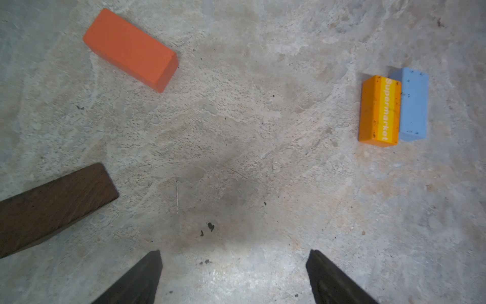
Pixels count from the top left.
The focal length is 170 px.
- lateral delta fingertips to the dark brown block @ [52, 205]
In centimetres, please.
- Close to 12.1 centimetres left.
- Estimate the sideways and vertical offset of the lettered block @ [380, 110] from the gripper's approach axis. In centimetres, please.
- The gripper should go 13.3 centimetres right and 5.8 centimetres up.
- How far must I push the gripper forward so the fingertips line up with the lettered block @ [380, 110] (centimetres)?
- That'd be 9.4 centimetres.
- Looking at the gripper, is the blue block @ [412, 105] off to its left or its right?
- Right, judging by the image.
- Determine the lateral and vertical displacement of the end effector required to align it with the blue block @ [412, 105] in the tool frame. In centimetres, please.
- The in-plane displacement from the gripper axis to the blue block @ [412, 105] amounts to 16.7 centimetres right and 6.1 centimetres up.
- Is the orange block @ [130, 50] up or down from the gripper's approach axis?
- In the end effector's frame, pointing straight at the orange block @ [130, 50] requires the gripper to move up.
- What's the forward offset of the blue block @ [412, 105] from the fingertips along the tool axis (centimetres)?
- Roughly 10.0 centimetres.
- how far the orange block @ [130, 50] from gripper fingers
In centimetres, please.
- About 15.5 centimetres straight-line.
